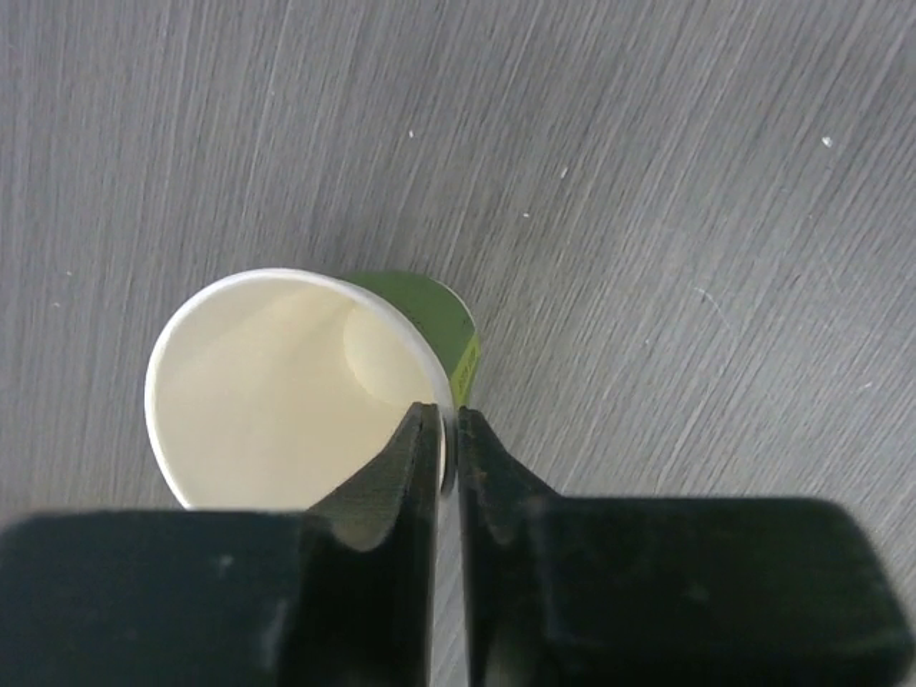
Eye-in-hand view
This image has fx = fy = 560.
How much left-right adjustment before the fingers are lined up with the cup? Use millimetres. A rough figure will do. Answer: 56 millimetres left
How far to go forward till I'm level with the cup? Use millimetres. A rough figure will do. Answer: 37 millimetres
